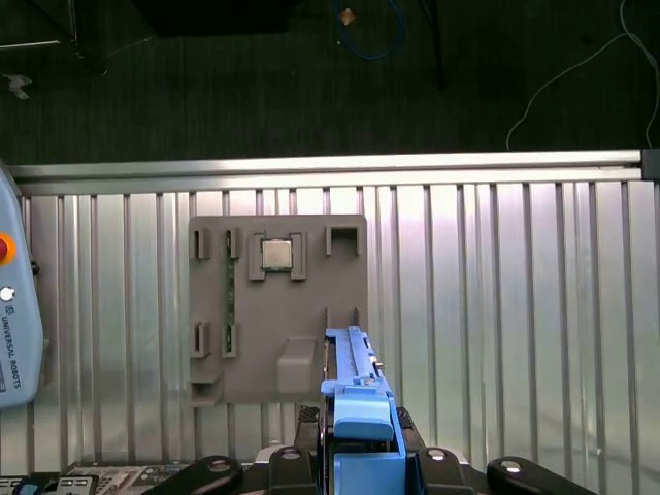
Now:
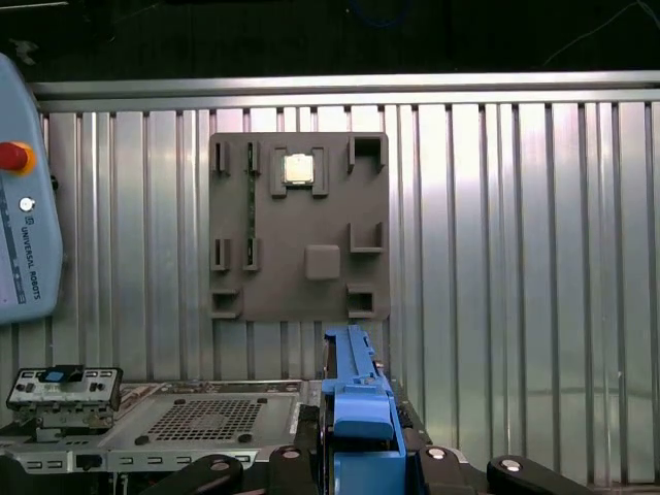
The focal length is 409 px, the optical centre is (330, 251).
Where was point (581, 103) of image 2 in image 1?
[558, 183]
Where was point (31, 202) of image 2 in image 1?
[11, 291]
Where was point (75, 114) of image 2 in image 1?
[57, 197]
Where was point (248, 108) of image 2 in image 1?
[227, 190]
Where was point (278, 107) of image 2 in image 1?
[258, 189]
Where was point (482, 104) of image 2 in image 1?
[460, 184]
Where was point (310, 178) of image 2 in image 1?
[289, 264]
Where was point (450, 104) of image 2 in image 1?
[428, 185]
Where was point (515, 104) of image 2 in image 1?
[492, 184]
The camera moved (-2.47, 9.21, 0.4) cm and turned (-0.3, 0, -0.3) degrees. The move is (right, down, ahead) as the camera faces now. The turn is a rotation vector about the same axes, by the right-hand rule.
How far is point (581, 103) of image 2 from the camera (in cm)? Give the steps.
Same point in image 1: (558, 183)
Lens distortion: small
Without the rotation = (558, 183) rotated by (0.3, 0, 0.3) degrees = (559, 182)
Disparity in y = 182 - 103 = 79 px
Pixels from centre = 182 - 251 = -69 px
Depth = (focal length · move down - pixels from centre · move ahead) / disparity = (409 · 9.21 - (-69) · 0.4) / 79 = (3766.89 - (-27.6)) / 79 = 3794.49 / 79 = 48.0 cm
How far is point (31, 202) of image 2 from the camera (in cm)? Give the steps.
Same point in image 1: (11, 291)
Lens distortion: small
Without the rotation = (11, 291) rotated by (0.3, 0, 0.3) degrees = (11, 287)
Disparity in y = 287 - 202 = 85 px
Pixels from centre = 287 - 251 = 36 px
Depth = (focal length · move down - pixels from centre · move ahead) / disparity = (409 · 9.21 - 36 · 0.4) / 85 = (3766.89 - 14.4) / 85 = 3752.49 / 85 = 44.1 cm
